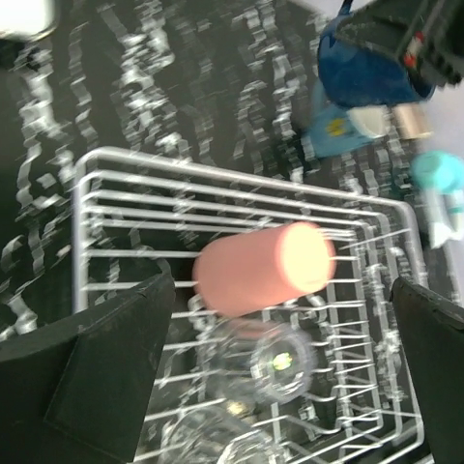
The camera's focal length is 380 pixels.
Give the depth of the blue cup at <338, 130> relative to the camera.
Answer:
Somewhere near 52.7cm.
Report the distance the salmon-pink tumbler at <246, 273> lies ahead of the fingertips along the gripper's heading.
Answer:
Looks like 10.8cm.
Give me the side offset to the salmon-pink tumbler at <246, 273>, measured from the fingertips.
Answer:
That's 3.7cm left.
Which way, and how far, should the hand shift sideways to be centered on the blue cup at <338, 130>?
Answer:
6.8cm right to line up with the blue cup at <338, 130>.
